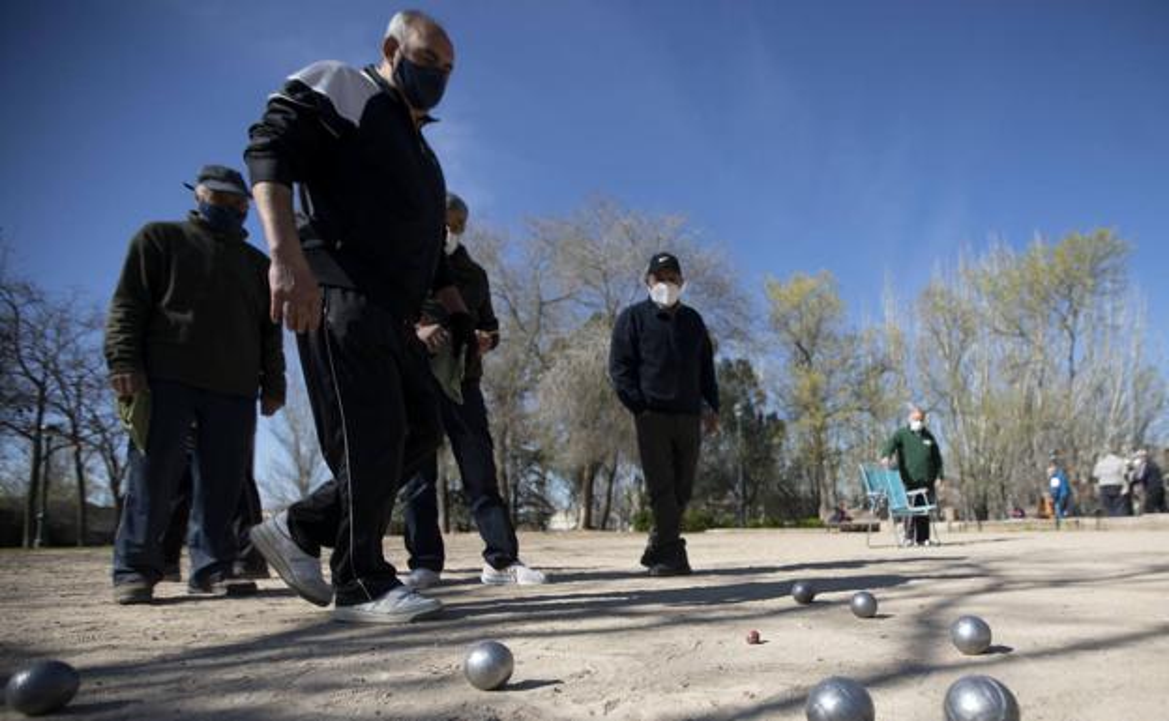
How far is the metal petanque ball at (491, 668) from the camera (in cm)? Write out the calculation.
Endpoints: (462, 665), (514, 665)
Actual size ≈ 12.8 cm
Apparent size = 514 - 462 = 52 px
Focal length ≈ 780 px
Depth = focal length * actual size / apparent size = 780 * 12.8 / 52 = 192.0 cm
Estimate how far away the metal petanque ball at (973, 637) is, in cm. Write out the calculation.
Endpoints: (949, 635), (992, 635)
Actual size ≈ 12.6 cm
Apparent size = 992 - 949 = 43 px
Depth = focal length * actual size / apparent size = 780 * 12.6 / 43 = 228.6 cm
